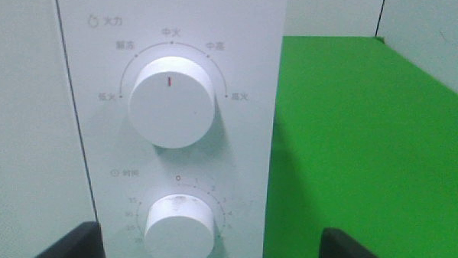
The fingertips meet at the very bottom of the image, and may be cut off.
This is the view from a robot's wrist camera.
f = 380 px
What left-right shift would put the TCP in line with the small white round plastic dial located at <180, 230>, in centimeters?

1.6 cm to the left to line up with the small white round plastic dial located at <180, 230>.

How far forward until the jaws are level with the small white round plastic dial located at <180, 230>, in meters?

0.064 m along the approach axis.

